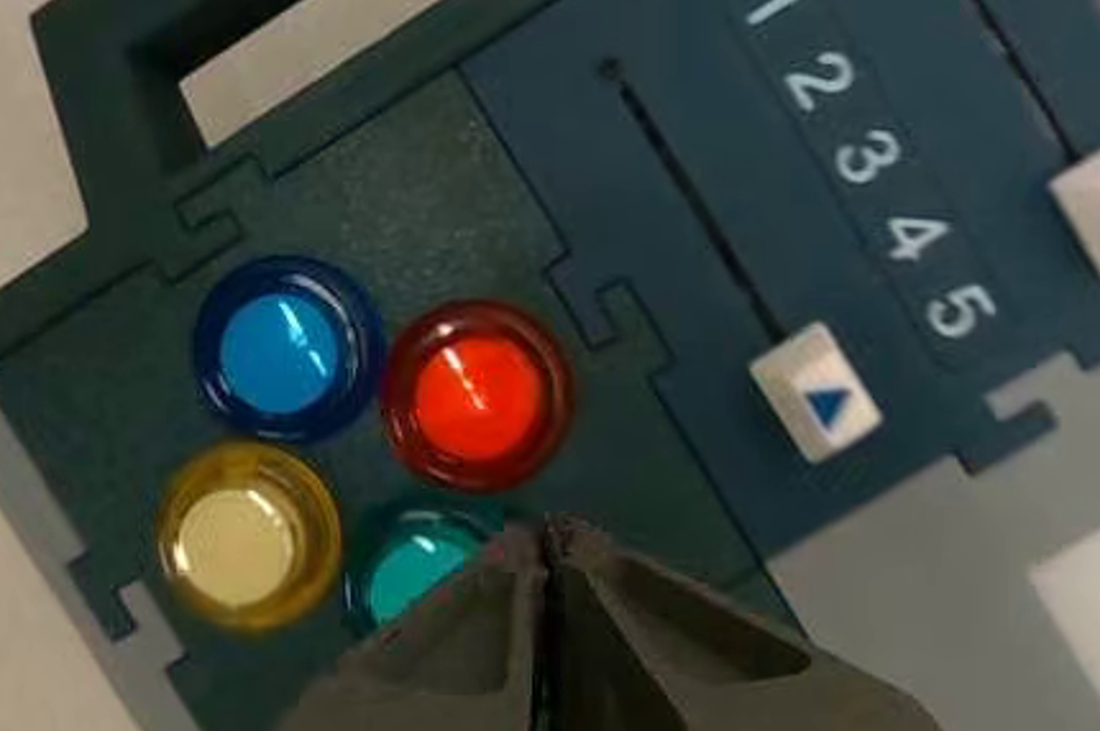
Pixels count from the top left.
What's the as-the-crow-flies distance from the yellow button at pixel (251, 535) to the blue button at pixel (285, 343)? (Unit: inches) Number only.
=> 1.3
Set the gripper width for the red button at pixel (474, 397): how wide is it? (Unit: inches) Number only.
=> 1.2
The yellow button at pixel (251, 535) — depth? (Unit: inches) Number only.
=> 7.1
